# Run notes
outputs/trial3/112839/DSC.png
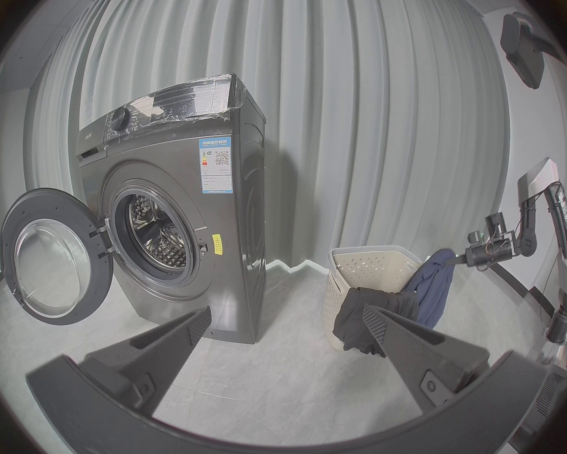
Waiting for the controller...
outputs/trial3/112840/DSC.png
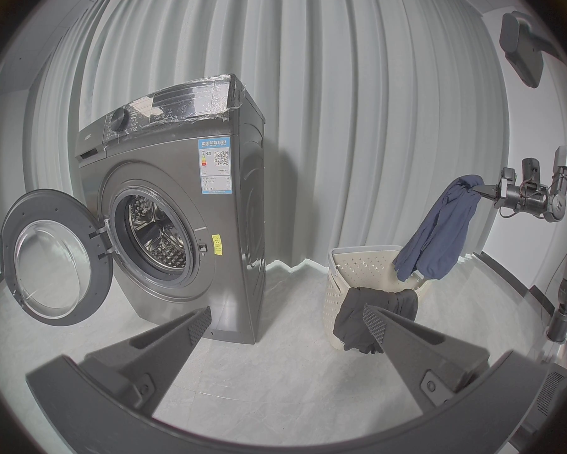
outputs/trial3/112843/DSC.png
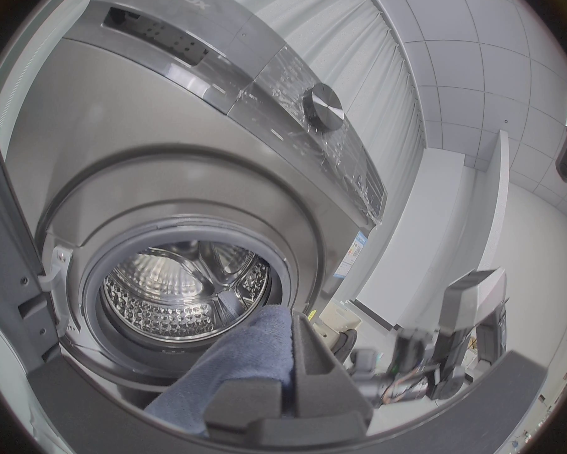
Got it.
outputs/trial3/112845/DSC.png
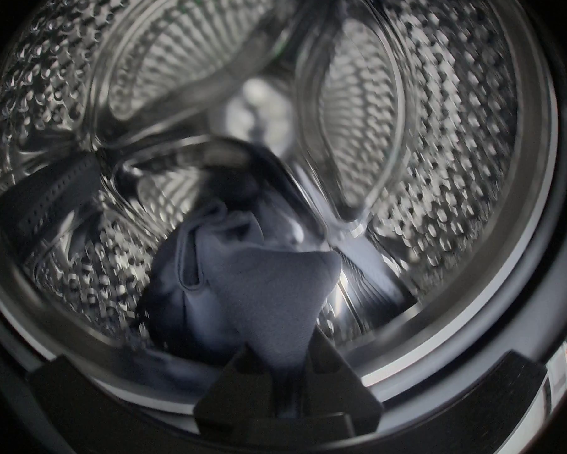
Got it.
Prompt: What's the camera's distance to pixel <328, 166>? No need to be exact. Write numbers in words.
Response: nine inches

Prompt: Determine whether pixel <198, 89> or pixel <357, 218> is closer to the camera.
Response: pixel <198, 89>

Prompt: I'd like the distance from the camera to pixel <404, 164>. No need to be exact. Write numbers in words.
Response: nine inches

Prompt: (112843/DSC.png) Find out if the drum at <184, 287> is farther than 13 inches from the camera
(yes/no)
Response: yes

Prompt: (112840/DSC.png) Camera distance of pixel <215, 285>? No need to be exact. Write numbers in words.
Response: seventeen inches

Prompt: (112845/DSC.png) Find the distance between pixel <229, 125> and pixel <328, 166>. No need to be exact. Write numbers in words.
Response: six inches

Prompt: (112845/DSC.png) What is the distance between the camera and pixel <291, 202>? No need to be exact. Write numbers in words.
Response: ten inches

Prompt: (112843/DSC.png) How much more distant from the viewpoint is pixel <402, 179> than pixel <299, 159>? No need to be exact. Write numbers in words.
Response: sixty-three inches

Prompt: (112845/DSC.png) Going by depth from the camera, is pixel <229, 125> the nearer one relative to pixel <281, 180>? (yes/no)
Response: yes

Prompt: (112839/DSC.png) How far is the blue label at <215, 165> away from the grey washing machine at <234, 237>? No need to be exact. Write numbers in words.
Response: six inches

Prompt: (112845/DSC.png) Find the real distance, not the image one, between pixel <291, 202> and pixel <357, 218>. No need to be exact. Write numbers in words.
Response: six inches

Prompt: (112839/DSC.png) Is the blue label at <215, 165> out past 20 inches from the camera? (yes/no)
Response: no

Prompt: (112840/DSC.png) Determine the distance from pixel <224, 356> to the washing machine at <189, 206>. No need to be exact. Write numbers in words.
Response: twenty-three inches

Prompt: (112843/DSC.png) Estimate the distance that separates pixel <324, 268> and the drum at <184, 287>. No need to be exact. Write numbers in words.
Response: eighteen inches

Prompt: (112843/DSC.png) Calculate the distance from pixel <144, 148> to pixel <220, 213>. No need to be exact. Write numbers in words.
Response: four inches

